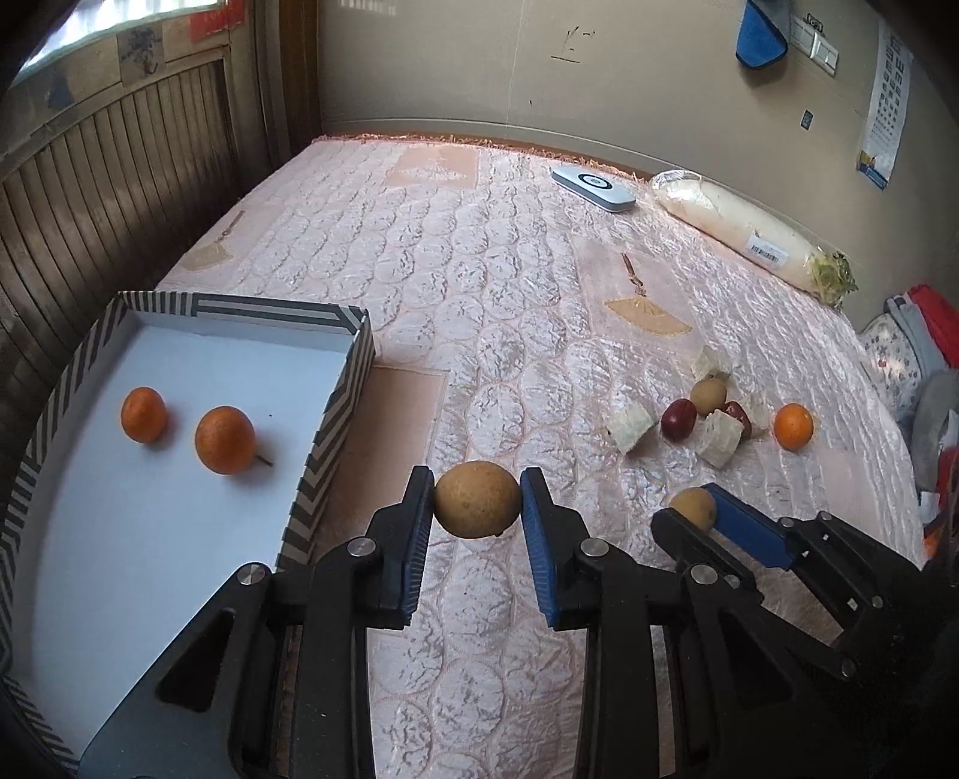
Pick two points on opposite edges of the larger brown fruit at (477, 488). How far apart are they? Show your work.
Real size ≈ 2.5 cm
Opposite edges: (477, 460), (477, 539)
Size in the image = 539 - 460 = 79 px
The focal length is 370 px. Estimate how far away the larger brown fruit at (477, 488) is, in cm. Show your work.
Depth = focal length * real size / size in the image = 370 * 2.5 / 79 = 11.7 cm
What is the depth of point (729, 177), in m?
0.558
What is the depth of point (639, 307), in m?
0.260
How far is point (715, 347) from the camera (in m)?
0.247
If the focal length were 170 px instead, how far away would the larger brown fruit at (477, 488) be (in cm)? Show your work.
Depth = focal length * real size / size in the image = 170 * 2.5 / 79 = 5.4 cm
